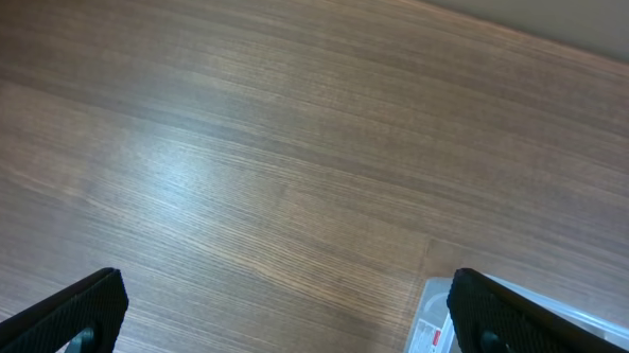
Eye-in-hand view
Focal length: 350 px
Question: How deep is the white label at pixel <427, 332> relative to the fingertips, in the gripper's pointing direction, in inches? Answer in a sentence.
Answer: Only counting the approach direction, the white label at pixel <427, 332> is forward of the fingertip plane by 6.4 inches.

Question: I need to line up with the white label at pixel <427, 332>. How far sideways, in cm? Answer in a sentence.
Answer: The side offset from the fingertips to the white label at pixel <427, 332> works out to 13.9 centimeters to the right.

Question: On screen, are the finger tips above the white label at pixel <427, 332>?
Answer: Yes.

